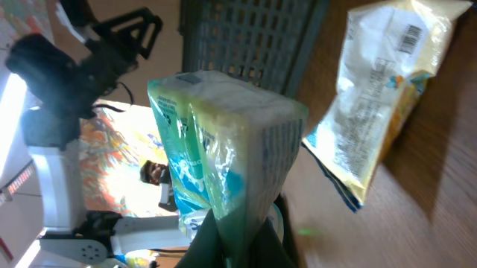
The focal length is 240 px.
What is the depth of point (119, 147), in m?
2.912
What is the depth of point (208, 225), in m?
0.077
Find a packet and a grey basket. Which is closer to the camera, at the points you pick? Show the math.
Packet: pixel (398, 36), depth ≈ 24.1 cm
Grey basket: pixel (249, 36), depth ≈ 49.8 cm
Depths: 24.1 < 49.8
Closer to the camera: packet
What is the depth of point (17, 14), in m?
2.309
